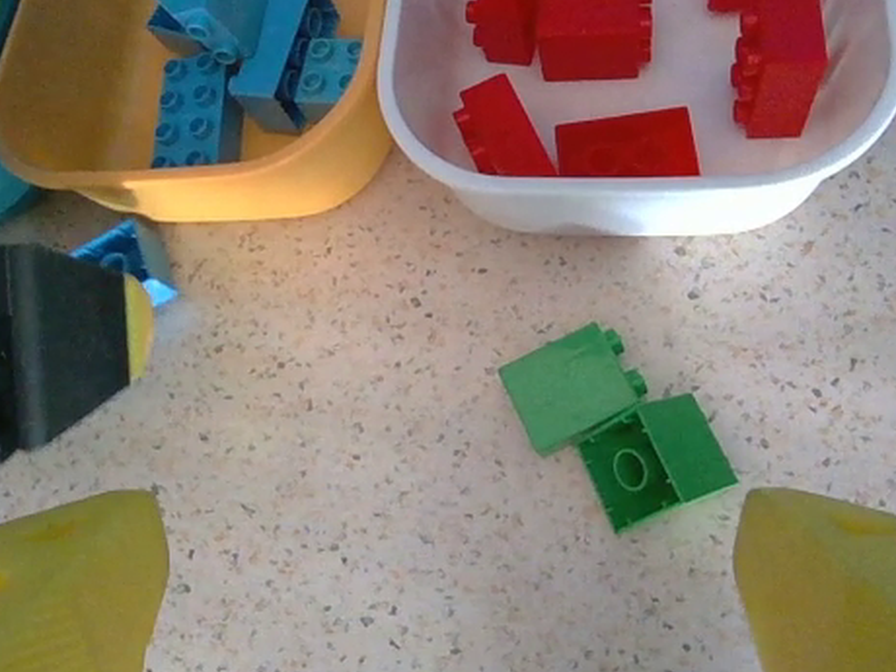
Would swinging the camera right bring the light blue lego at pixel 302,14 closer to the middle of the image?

no

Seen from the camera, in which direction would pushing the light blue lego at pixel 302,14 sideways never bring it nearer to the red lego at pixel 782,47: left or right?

left

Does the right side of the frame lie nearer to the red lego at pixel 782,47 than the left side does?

yes

